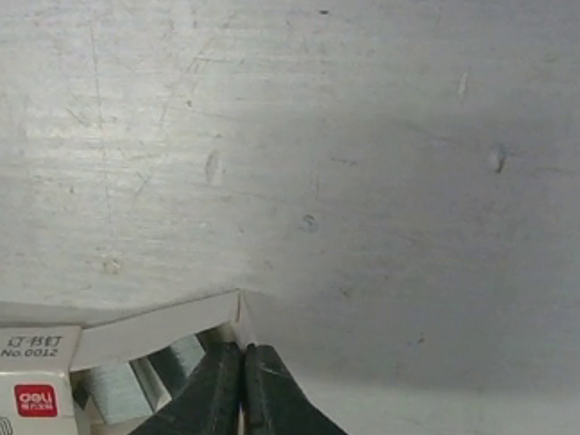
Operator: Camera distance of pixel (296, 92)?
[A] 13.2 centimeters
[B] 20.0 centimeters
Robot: A
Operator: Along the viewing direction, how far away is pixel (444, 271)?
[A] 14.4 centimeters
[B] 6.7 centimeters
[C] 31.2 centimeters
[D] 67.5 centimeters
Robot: A
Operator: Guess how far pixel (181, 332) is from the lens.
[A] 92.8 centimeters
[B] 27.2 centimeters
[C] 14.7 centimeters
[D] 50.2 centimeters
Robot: C
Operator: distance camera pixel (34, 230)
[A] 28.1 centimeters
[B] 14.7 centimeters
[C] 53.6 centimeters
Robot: B
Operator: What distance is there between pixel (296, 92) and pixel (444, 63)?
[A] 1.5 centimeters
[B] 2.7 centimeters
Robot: B
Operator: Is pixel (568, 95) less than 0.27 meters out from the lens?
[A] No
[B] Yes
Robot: B
